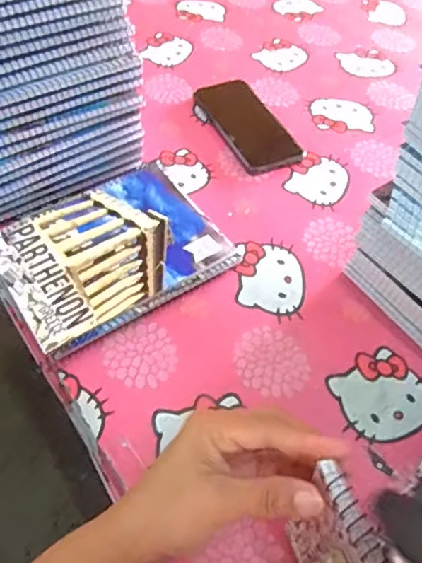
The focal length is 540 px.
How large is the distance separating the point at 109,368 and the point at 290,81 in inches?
19.17

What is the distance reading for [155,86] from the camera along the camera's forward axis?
705mm

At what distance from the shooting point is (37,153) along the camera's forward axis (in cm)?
51.1

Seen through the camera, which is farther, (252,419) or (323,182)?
(323,182)

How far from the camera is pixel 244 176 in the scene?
2.007 ft

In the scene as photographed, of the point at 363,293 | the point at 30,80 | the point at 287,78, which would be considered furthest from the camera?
the point at 287,78

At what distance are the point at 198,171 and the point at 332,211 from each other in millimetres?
158

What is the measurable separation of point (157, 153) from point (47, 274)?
21.8cm

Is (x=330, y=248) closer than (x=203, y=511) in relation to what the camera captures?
No

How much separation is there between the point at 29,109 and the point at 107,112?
0.080 metres

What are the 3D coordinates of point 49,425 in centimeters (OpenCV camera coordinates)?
(-36.1, 31.9, 120.4)

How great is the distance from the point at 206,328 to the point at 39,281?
158 millimetres

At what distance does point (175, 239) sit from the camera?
0.525m

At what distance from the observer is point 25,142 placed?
499mm

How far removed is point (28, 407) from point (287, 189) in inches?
35.21

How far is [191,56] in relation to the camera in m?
0.759

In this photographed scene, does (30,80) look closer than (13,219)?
Yes

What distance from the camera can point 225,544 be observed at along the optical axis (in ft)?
1.275

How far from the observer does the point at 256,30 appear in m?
0.807

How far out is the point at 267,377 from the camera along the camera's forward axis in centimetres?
46.8

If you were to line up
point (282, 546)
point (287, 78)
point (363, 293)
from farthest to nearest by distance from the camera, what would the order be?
point (287, 78) > point (363, 293) > point (282, 546)

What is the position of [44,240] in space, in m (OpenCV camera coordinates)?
(-0.161, -0.039, 0.510)

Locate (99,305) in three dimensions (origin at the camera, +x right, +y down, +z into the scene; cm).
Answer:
(-9.9, 2.1, 47.4)
